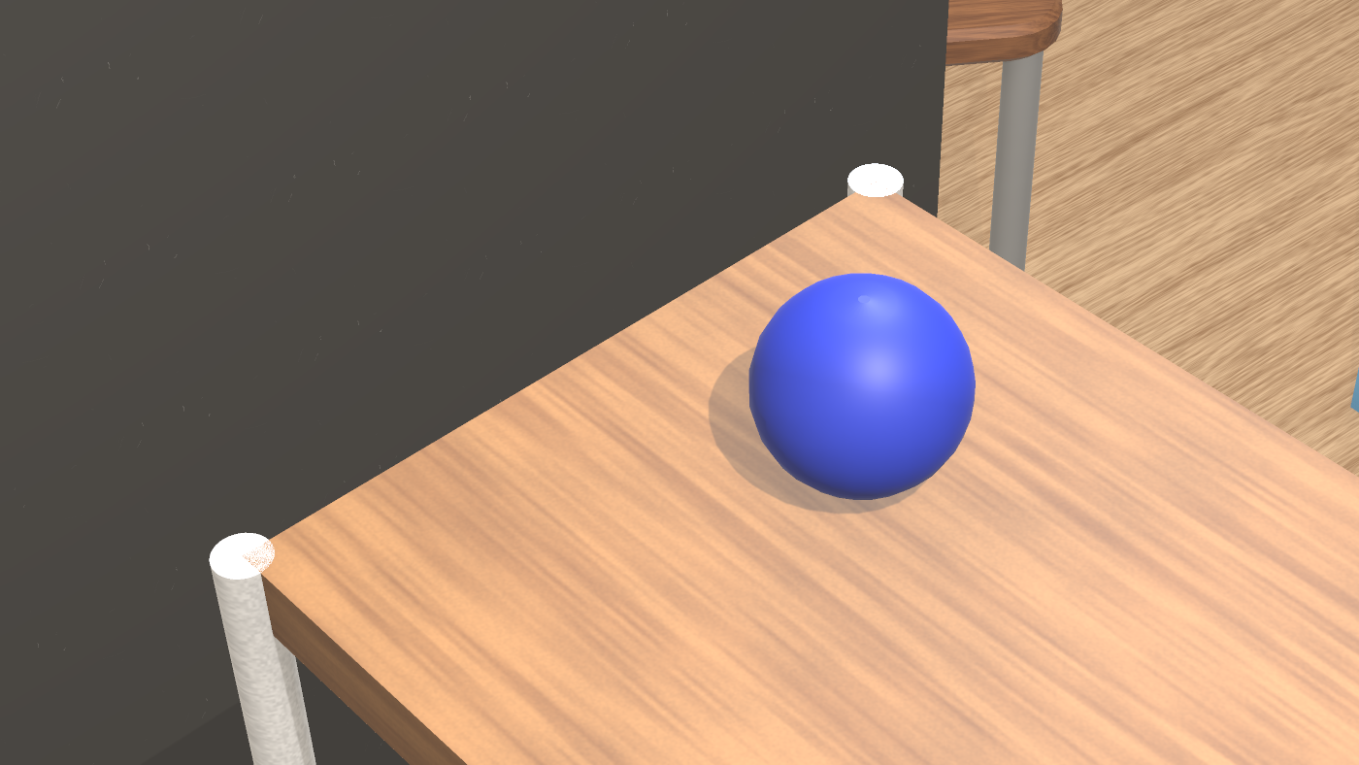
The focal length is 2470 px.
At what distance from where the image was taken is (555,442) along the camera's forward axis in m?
0.454

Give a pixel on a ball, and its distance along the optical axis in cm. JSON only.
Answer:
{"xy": [861, 386], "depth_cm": 41.4}

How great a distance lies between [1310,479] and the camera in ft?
1.450

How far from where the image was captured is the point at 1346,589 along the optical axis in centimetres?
42.2

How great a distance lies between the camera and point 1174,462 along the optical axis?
1.464ft

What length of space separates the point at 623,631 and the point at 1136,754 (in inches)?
3.45

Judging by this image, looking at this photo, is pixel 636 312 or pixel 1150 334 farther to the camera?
pixel 1150 334

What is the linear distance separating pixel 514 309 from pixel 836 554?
327 mm

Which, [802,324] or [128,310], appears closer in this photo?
[802,324]

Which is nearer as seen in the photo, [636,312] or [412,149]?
[412,149]

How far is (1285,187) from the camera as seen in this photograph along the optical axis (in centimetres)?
230.9

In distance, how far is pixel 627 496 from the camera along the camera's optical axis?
443mm

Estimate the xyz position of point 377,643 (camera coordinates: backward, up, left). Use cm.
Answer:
(-41.8, -4.4, 5.1)

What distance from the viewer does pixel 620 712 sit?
406 millimetres

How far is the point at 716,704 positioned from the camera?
0.406 m

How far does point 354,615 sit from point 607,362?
0.252 feet

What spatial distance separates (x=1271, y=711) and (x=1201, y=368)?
1.758m

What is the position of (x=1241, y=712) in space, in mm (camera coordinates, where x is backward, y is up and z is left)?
(-402, -54, -92)
